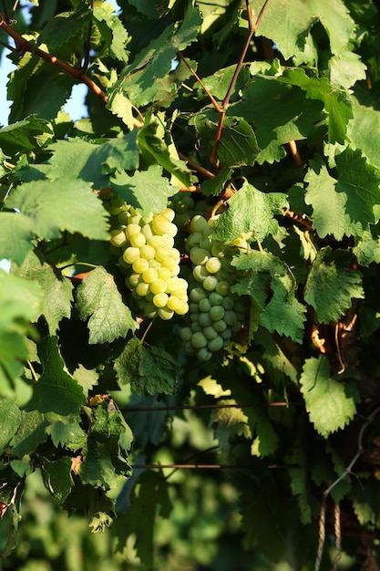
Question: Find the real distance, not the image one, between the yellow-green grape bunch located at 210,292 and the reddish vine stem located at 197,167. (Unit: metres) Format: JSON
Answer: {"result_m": 0.15}

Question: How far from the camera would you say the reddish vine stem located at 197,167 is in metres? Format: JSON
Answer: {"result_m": 1.41}

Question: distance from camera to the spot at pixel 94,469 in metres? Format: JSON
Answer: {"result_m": 1.36}

